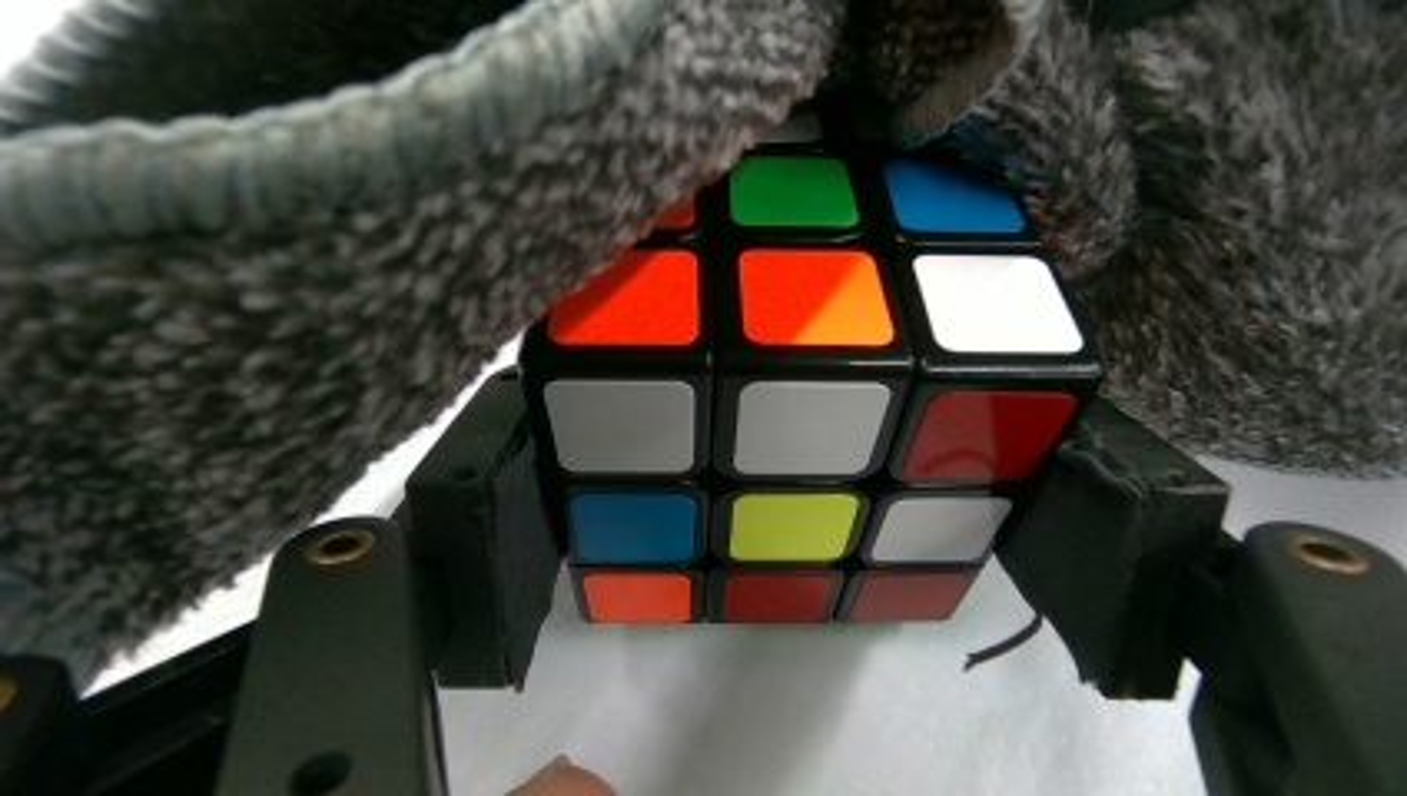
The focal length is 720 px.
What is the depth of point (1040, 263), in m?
0.072
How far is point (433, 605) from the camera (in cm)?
6.8
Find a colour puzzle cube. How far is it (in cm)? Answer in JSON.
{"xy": [814, 379], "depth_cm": 6.5}
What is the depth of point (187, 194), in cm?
5.0
